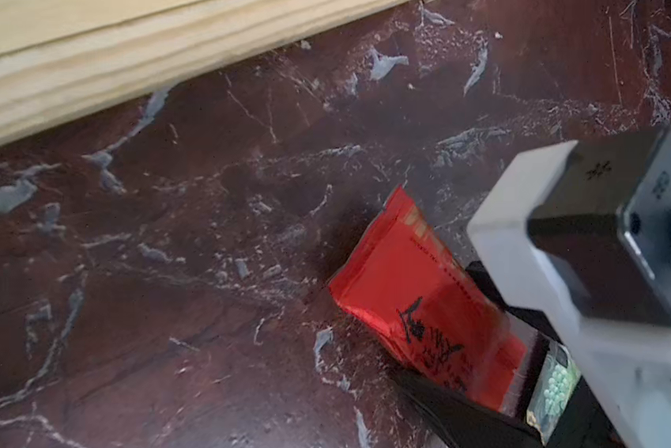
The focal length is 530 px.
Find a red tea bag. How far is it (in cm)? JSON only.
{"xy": [401, 285], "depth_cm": 21.4}
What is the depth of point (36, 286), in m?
0.164
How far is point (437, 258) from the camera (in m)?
0.224
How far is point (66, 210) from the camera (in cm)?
17.1
